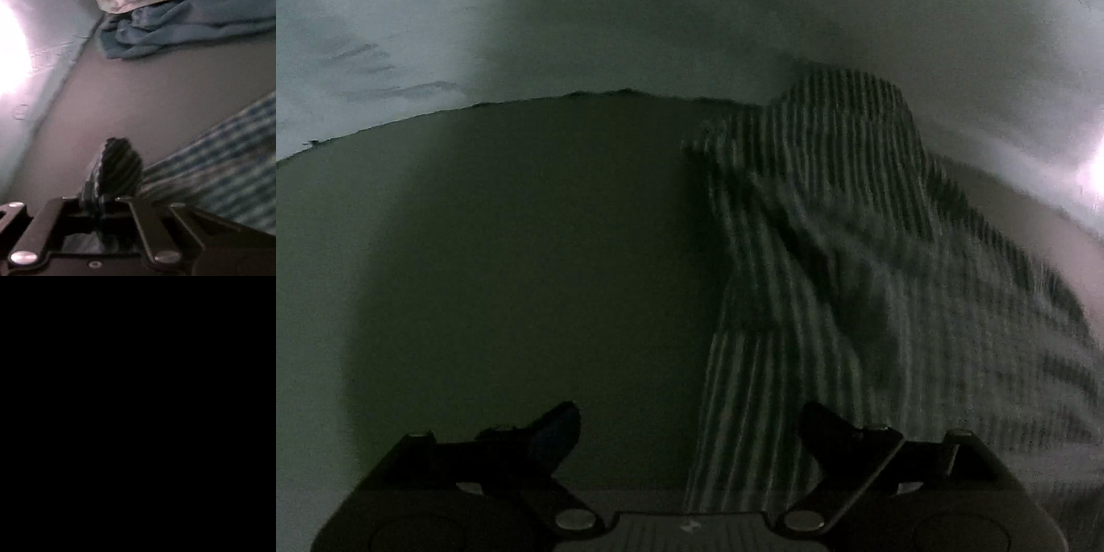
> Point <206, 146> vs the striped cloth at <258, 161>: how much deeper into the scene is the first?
about 0.031 m
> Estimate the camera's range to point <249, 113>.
about 0.169 m
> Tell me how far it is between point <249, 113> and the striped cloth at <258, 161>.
about 0.038 m
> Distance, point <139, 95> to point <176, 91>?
about 0.046 m
